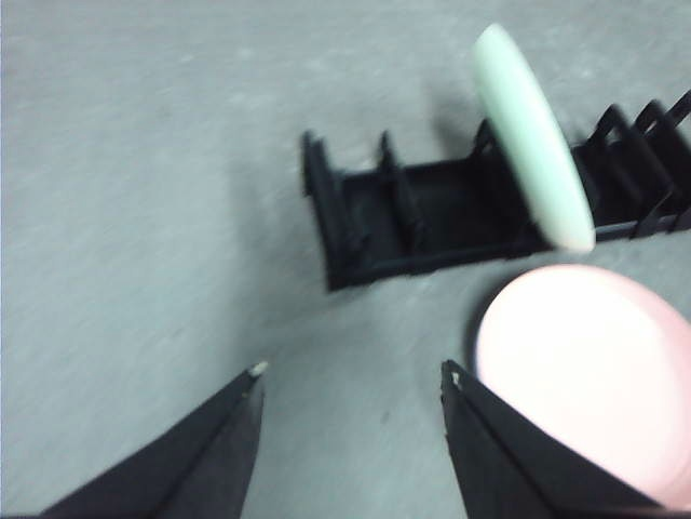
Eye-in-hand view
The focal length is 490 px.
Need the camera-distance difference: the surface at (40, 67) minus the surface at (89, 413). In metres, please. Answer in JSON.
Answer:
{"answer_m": 0.164}
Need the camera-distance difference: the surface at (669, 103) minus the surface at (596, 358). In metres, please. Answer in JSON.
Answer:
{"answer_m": 0.169}
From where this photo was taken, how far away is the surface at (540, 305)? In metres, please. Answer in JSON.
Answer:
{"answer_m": 0.431}
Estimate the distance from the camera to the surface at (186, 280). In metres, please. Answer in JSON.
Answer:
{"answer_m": 0.423}
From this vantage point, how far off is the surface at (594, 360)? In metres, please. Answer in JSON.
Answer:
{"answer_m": 0.414}
